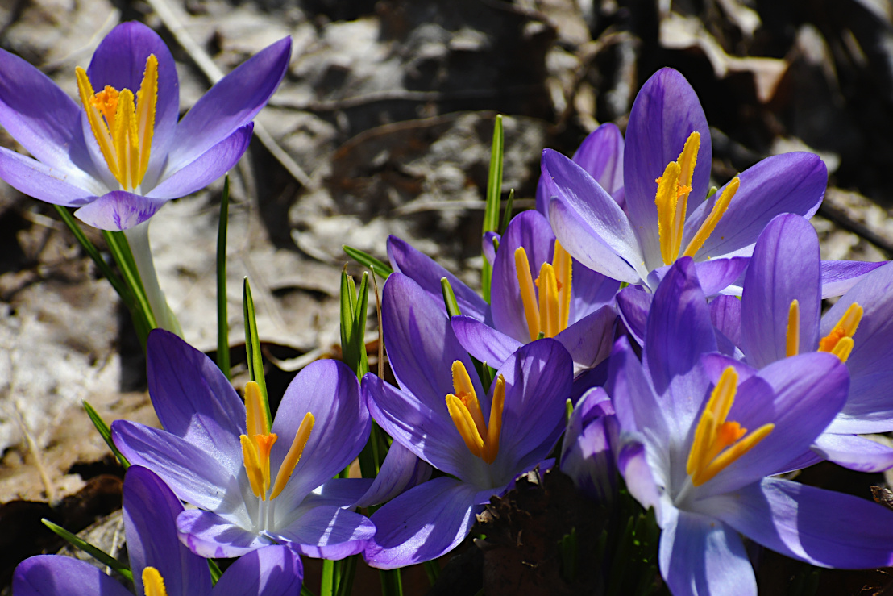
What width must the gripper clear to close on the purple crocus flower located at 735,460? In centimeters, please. Probably around 5.0 centimeters.
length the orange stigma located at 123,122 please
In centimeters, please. About 2.6 centimeters, I think.
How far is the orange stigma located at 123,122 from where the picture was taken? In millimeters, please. Somewhere near 218 millimeters.
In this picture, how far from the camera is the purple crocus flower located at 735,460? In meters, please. About 0.178 meters.
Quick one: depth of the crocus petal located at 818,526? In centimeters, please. 17.4 centimeters from the camera.
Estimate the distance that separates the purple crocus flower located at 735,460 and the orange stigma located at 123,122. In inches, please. Around 5.3 inches, point to point.
